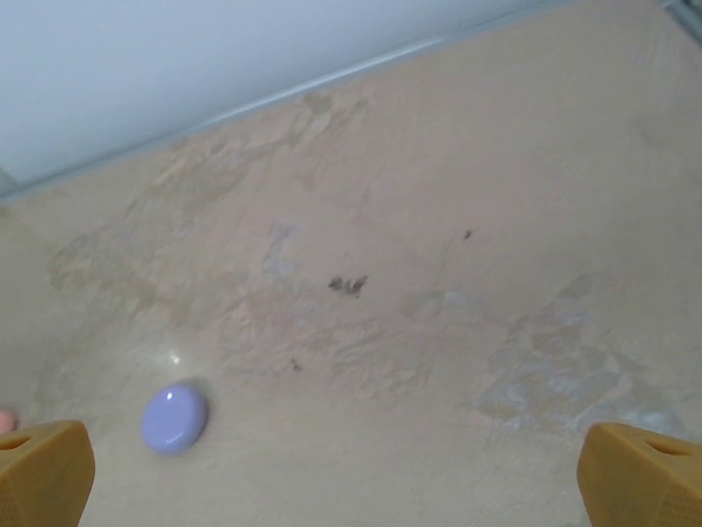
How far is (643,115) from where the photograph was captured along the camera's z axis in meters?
0.39

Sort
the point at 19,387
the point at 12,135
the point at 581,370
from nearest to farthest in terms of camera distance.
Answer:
the point at 581,370
the point at 19,387
the point at 12,135

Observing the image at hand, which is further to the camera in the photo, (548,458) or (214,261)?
(214,261)

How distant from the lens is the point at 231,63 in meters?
0.62

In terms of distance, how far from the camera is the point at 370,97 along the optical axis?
51.2cm

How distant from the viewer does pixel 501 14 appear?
52.7 centimetres

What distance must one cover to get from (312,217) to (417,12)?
321 millimetres

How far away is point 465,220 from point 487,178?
45 mm

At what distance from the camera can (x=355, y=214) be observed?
42.4 centimetres

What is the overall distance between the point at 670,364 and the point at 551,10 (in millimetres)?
379

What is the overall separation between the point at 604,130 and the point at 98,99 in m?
0.61

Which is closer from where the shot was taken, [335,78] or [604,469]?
[604,469]

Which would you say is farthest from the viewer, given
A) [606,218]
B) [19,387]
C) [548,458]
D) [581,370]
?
[19,387]

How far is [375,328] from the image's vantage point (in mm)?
356

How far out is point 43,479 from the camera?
0.08m

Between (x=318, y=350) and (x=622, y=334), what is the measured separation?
7.87 inches

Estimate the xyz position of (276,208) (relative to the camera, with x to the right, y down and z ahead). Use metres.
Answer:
(-0.071, -0.052, 0.460)

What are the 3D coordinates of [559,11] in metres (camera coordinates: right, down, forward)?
(0.207, -0.251, 0.493)

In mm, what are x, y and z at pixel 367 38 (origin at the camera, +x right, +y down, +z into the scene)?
(20, -280, 610)

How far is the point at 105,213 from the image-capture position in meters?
0.54

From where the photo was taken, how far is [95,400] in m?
0.40

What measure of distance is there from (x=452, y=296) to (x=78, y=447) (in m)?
0.29

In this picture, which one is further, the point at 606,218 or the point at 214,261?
the point at 214,261
